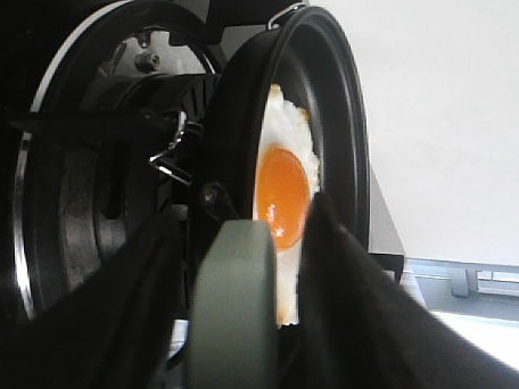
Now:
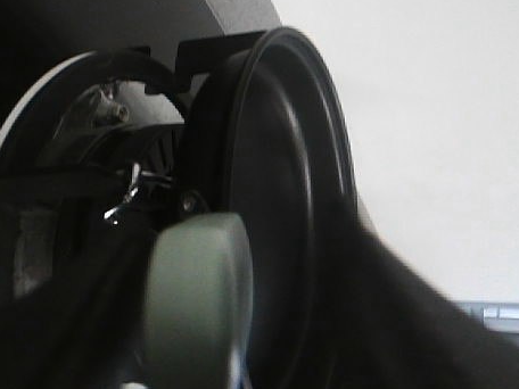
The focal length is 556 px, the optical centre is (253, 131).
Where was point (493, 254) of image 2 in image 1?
[493, 216]
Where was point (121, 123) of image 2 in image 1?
[153, 71]
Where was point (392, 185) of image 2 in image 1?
[398, 146]
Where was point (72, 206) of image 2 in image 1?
[112, 147]
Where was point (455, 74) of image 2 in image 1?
[471, 36]
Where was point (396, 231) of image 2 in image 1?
[399, 192]
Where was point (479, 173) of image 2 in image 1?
[486, 136]
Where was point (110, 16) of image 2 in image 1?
out of view
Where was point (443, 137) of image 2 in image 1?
[453, 99]
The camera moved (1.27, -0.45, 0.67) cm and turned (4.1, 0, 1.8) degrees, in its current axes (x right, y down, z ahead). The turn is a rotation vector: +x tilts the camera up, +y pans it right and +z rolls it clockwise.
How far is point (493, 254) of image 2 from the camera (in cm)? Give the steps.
Same point in image 1: (493, 216)
Lens distortion: small
Corrected for the turn = (493, 216) rotated by (-4.1, 0, -1.8) degrees = (499, 249)
Shift in x = 499 − 493 = 6 px, too small to triangulate
Depth by eye ≈ 91.5 cm
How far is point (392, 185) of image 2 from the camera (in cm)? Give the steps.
Same point in image 1: (398, 146)
Lens distortion: small
Corrected for the turn = (398, 146) rotated by (-4.1, 0, -1.8) degrees = (400, 181)
Shift in x = 400 − 392 = 8 px, too small to triangulate
Depth by eye ≈ 76.0 cm
